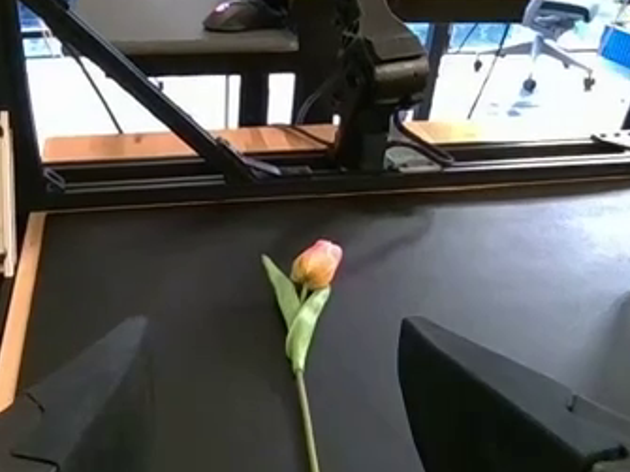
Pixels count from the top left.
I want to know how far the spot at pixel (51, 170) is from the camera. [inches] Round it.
23 inches
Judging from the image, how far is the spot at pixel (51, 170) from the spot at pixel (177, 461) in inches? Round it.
14 inches
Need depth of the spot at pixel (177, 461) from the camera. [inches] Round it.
15 inches
